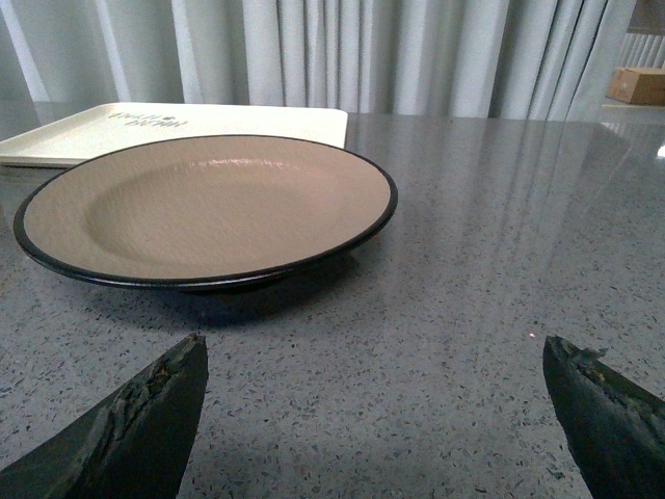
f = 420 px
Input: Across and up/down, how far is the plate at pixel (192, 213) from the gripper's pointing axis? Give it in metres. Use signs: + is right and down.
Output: -0.11, 0.05
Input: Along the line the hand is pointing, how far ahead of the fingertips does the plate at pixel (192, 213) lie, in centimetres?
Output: 19
